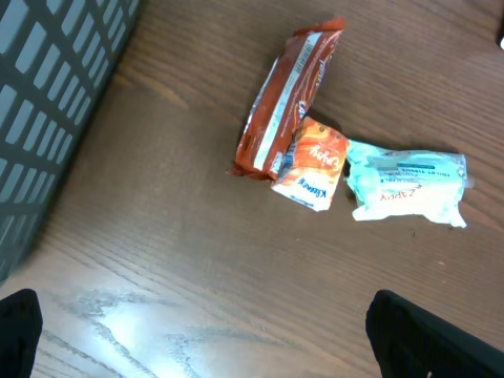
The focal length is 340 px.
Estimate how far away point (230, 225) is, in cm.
33.4
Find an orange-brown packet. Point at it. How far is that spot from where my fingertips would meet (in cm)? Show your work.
Where the fingertips would meet: pixel (198, 310), depth ≈ 9.5 cm
Orange-brown packet: pixel (285, 99), depth ≈ 31.3 cm
Ahead = object depth - fingertip depth = 31.3 - 9.5 = 21.8 cm
Right of the fingertips ≈ 7.7 cm
Down from the fingertips ≈ -11.7 cm
Straight-line distance = √(ahead² + right² + down²) = √(21.8² + 7.7² + (-11.7)²) = 25.9 cm
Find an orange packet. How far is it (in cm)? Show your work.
Position in the image: (308, 180)
Opposite edges: (297, 202), (330, 128)
Apparent span = √((330 - 297)² + (202 - 128)²) = 81 px
Physical span ≈ 7.4 cm
Depth = focal length × physical span / apparent span = 340 × 7.4 / 81 = 31.1 cm
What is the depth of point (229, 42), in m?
0.352
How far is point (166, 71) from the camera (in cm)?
34.7
